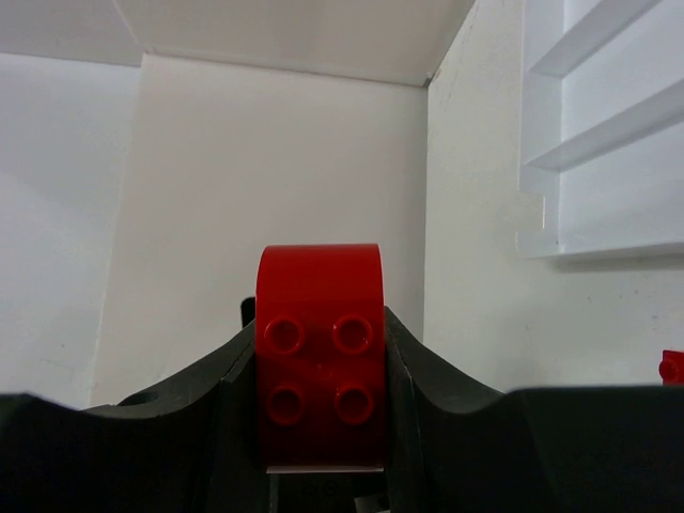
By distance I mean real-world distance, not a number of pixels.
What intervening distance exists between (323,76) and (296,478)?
0.775 m

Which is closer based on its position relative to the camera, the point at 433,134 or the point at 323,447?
the point at 323,447

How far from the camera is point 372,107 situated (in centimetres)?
82.9

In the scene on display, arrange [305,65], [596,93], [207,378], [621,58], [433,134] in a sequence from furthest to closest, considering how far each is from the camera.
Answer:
[305,65] > [433,134] > [596,93] > [621,58] > [207,378]

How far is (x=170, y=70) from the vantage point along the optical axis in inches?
31.01

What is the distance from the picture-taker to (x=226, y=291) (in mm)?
748

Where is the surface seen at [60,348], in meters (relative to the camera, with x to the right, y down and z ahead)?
(-0.494, 0.156, 0.728)

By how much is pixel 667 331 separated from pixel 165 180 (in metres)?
0.752

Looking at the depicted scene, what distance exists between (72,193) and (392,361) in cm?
85.6

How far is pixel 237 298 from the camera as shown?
29.49 inches

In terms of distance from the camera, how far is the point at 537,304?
37.0 cm

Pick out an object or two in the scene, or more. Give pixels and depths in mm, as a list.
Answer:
- red lego (321, 358): 99 mm

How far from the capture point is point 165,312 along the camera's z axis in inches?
28.77

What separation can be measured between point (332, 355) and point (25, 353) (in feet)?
2.755

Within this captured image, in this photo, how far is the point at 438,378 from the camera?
0.082 meters

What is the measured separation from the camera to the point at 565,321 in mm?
329

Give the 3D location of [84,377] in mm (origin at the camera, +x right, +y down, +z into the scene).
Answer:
(-450, 205, 725)

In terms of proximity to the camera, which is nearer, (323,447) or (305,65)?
(323,447)
